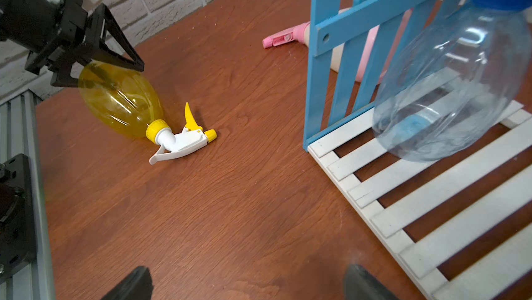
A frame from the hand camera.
Scrolling through this picture from its lower end, which of the cream-pink bottle at (298, 33) or the yellow bottle at (117, 93) do you come across first?
the yellow bottle
Along the camera's left-right direction, which way would the yellow bottle at (117, 93) have to move to get closer to the cream-pink bottle at (298, 33): left or right?
right
Suppose you tipped the photo onto its side so its top edge faced right. Which of the yellow bottle at (117, 93) or the cream-pink bottle at (298, 33) would sit nearer the left edge?
the yellow bottle
Splitting the image down the middle, would the right piece hold less or more of the yellow bottle at (117, 93) than the left piece?
less
